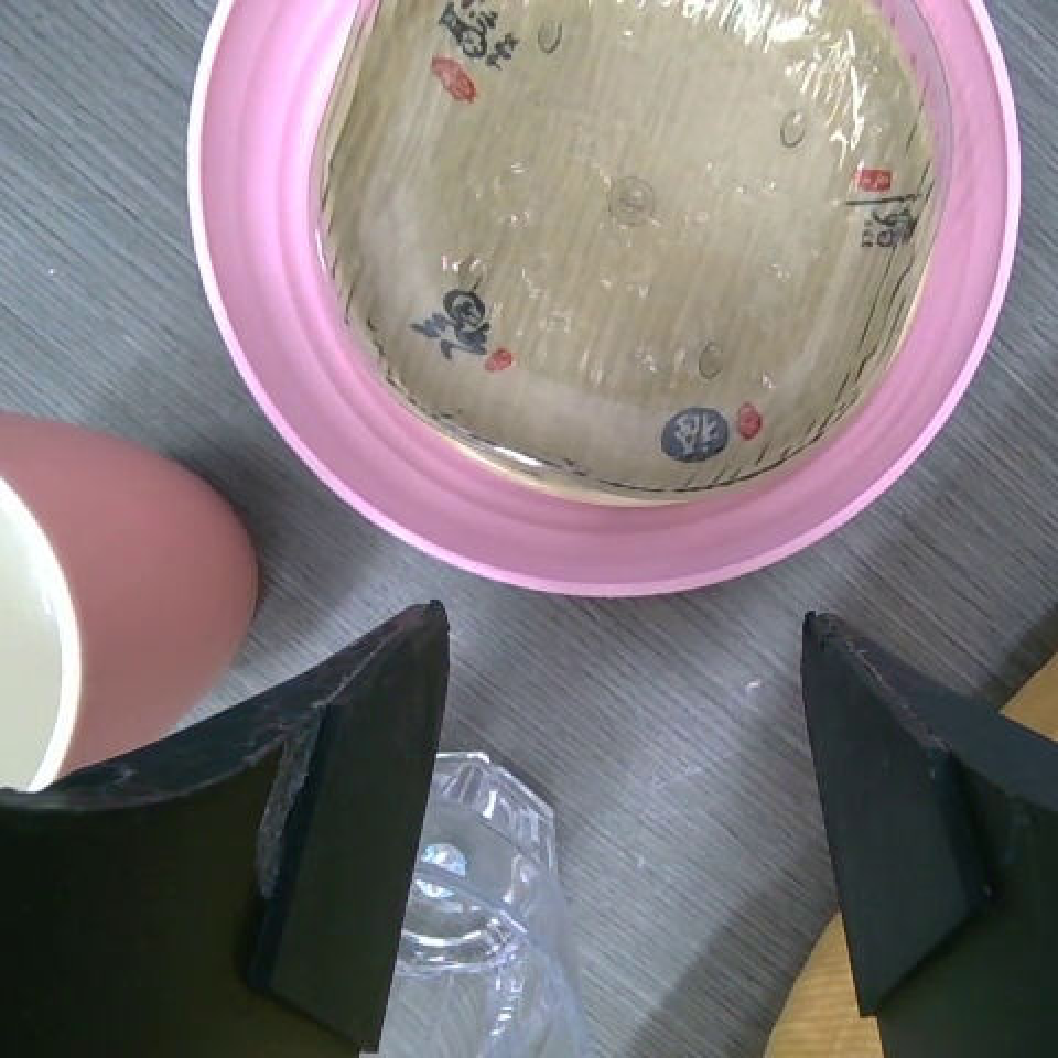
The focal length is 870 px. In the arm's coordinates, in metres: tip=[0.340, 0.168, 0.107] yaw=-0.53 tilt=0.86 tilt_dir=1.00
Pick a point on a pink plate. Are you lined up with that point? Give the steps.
Pink plate: at (270, 60)
Where the gripper would land if it went straight down: (613, 598)
Offset right in the image ≈ -0.083 m
Offset up in the image ≈ 0.128 m
Image right, in the arm's axes = (cos(yaw), sin(yaw)) = (cos(-0.53), sin(-0.53)) = (0.863, -0.506)
Image up, in the arm's axes = (-sin(yaw), cos(yaw)) = (0.506, 0.863)
Move = offset right * image right + offset up * image up = -0.083 * (0.863, -0.506) + 0.128 * (0.506, 0.863) = (-0.007, 0.152) m
Target = tip + move = (0.340, 0.168) + (-0.007, 0.152) = (0.333, 0.320) m
Distance to move = sqrt((-0.007)^2 + 0.152^2) = 0.152 m
Lined up (within 0.02 m)? 0.152 >= 0.02, so no
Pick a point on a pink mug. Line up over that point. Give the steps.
Pink mug: at (93, 574)
Where the gripper would land if it went straight down: (613, 598)
Offset right in the image ≈ -0.087 m
Offset up in the image ≈ 0.009 m
Image right, in the arm's axes = (cos(yaw), sin(yaw)) = (cos(-0.53), sin(-0.53)) = (0.863, -0.506)
Image up, in the arm's axes = (-sin(yaw), cos(yaw)) = (0.506, 0.863)
Move = offset right * image right + offset up * image up = -0.087 * (0.863, -0.506) + 0.009 * (0.506, 0.863) = (-0.071, 0.052) m
Target = tip + move = (0.340, 0.168) + (-0.071, 0.052) = (0.269, 0.220) m
Distance to move = sqrt((-0.071)^2 + 0.052^2) = 0.088 m
Lined up before the move (within 0.02 m)? 0.088 >= 0.02, so no
